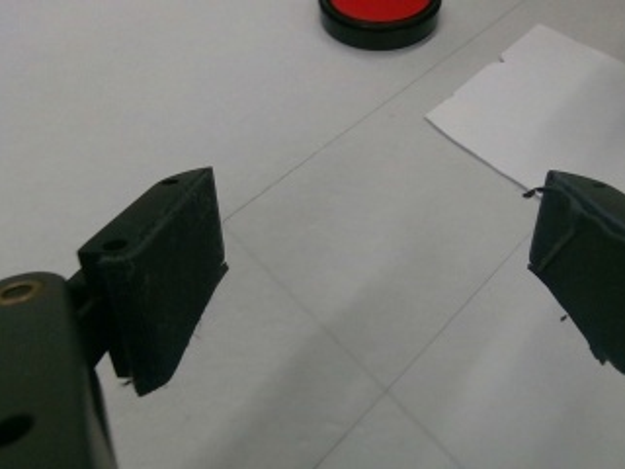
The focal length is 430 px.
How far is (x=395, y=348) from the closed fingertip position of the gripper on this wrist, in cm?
5.8

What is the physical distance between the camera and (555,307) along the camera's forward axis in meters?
0.144

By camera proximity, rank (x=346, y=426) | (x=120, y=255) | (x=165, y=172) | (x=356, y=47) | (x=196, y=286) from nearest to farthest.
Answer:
(x=120, y=255) → (x=196, y=286) → (x=346, y=426) → (x=165, y=172) → (x=356, y=47)

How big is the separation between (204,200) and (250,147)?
10.5 cm

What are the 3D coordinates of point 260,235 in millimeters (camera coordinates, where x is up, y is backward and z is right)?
(0, -172, -20)

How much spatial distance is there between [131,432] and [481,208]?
5.87 inches

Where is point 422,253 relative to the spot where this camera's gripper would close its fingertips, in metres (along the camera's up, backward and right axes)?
(-0.012, -0.054, 0.028)

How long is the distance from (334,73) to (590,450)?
193 millimetres

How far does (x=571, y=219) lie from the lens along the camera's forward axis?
2.87 inches

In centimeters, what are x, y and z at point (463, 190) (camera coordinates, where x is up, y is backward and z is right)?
(1.9, -17.4, 6.4)

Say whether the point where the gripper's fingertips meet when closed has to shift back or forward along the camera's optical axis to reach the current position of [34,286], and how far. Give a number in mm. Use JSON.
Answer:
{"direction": "back", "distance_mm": 35}

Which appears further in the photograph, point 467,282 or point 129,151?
point 129,151

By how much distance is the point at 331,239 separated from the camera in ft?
0.552

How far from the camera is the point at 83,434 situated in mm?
47

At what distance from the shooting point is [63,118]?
8.57 inches

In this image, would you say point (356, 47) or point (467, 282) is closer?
point (467, 282)

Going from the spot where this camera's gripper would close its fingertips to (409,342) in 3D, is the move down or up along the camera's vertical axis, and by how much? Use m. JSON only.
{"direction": "down", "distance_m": 0.042}

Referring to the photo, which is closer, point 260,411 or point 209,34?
point 260,411

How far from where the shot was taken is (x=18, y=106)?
0.225 meters

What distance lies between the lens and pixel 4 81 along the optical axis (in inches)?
9.29

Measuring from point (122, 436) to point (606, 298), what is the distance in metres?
0.140

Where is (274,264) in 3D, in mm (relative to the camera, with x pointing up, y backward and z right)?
(-12, -164, -14)

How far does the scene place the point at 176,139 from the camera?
8.02 inches

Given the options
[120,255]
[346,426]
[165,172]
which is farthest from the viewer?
[165,172]

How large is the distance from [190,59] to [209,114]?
45 millimetres

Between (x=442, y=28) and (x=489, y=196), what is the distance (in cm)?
11.7

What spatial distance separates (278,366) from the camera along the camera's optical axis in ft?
0.473
